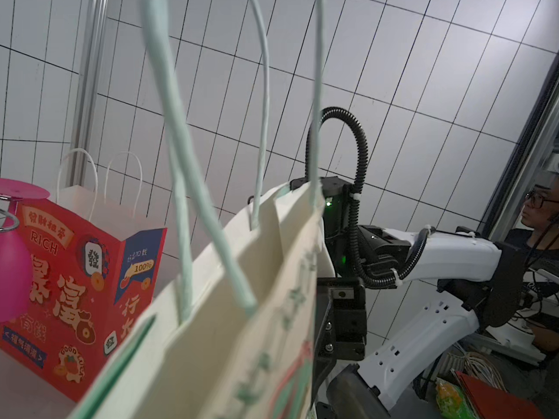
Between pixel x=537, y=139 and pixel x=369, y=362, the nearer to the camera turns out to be pixel x=369, y=362.
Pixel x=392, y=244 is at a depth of 37.5 centimeters.
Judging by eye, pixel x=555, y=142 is 66.0 centimeters from the camera.
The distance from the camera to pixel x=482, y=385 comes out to 75.4 centimeters.
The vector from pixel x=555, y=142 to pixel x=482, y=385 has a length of 53.9 centimeters.
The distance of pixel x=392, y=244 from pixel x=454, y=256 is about 12.6 centimeters.
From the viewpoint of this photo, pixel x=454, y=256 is 43.9 centimeters away.
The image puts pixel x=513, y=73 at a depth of 65.7 centimeters.
